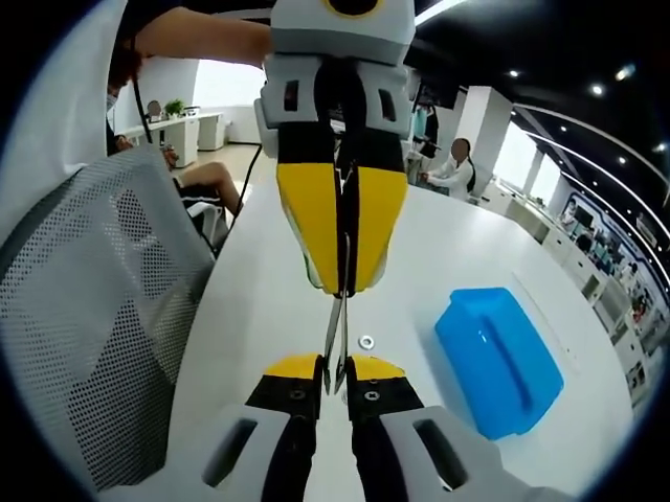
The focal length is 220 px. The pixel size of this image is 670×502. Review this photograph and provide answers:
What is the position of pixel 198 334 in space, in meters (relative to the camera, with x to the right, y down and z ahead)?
(-0.123, 0.070, 0.161)

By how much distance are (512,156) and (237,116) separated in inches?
235.76

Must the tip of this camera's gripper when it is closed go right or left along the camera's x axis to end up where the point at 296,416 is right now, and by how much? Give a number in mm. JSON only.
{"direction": "left", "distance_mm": 17}

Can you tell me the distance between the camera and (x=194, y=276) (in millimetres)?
212

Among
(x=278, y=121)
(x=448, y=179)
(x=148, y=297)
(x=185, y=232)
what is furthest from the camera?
(x=448, y=179)

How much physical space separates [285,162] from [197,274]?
207mm

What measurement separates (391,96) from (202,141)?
438.7 centimetres

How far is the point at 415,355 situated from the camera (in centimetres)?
19.7

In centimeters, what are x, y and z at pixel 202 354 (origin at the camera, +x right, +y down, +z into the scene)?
(-11.2, 8.2, 14.8)

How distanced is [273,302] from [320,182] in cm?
16.7

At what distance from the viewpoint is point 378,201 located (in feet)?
0.258

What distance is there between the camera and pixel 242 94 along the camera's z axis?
10.425 ft

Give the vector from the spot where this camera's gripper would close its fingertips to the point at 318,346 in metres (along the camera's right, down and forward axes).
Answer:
(-0.020, 0.019, 0.060)

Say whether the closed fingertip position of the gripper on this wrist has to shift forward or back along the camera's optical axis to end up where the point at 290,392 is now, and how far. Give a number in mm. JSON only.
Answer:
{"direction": "back", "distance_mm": 57}

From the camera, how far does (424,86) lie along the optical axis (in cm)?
137.1

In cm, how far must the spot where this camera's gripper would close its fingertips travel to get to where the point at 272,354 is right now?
7.5

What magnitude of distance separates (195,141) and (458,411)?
3.870 metres

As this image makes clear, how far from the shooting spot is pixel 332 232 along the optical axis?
0.075 meters

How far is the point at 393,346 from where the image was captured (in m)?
0.201

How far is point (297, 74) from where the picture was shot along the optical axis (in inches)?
3.26

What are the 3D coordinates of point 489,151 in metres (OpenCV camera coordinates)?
(2.945, -2.025, 3.158)

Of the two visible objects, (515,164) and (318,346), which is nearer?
(318,346)

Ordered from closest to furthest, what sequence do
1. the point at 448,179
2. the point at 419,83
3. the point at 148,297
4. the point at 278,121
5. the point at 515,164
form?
the point at 278,121 → the point at 148,297 → the point at 419,83 → the point at 448,179 → the point at 515,164

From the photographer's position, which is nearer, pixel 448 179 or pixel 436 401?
pixel 436 401

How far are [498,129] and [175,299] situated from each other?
4.909 meters

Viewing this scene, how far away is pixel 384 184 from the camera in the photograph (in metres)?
0.080

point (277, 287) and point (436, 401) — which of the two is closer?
point (436, 401)
